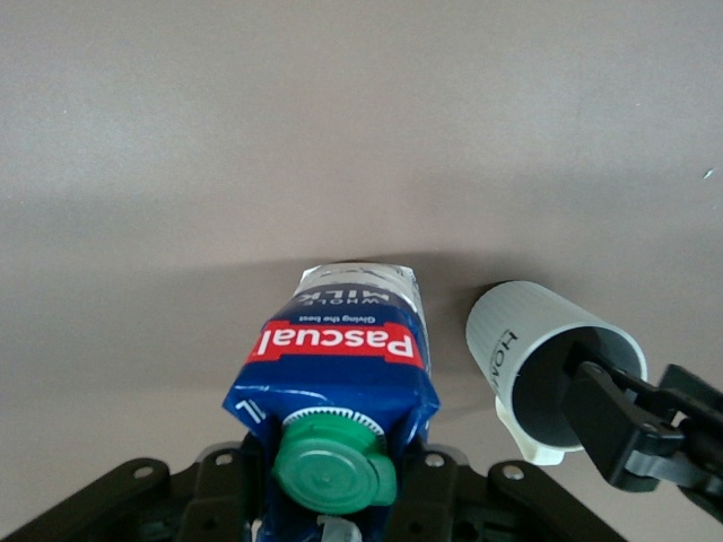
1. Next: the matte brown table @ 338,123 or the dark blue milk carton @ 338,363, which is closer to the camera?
The dark blue milk carton
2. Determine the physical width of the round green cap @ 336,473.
Approx. 1.3in
